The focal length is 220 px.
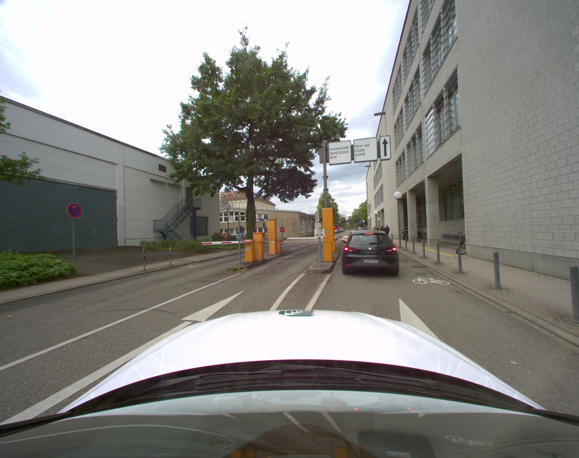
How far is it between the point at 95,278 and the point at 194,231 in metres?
15.5

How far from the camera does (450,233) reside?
1768 centimetres

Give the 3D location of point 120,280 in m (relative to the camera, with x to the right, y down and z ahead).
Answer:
(-6.18, 1.85, 7.72)

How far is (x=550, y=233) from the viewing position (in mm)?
5693

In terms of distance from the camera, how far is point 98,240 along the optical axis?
600 inches

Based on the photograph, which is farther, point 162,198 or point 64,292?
point 162,198

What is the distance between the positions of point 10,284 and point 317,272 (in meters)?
9.56

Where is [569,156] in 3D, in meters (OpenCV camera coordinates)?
(6.54, -1.66, 5.13)

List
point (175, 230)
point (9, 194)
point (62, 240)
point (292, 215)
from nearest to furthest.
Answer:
point (9, 194) < point (62, 240) < point (175, 230) < point (292, 215)

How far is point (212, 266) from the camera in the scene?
33.1ft

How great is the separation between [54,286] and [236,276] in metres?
5.67

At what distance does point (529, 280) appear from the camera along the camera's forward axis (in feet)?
17.6

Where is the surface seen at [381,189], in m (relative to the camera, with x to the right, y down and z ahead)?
(15.90, -6.75, 39.19)

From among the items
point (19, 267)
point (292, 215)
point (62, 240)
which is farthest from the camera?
point (292, 215)

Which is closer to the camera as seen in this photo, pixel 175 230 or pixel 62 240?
pixel 62 240

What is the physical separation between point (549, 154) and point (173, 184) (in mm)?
24714

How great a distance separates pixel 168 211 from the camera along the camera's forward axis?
21.0 meters

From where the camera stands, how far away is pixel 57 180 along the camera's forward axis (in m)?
13.2

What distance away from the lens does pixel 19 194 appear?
11.7m

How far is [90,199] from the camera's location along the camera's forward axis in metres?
14.9

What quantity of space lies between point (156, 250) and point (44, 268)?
7802mm

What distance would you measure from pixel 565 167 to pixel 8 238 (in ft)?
73.3

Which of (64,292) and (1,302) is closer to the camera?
(1,302)
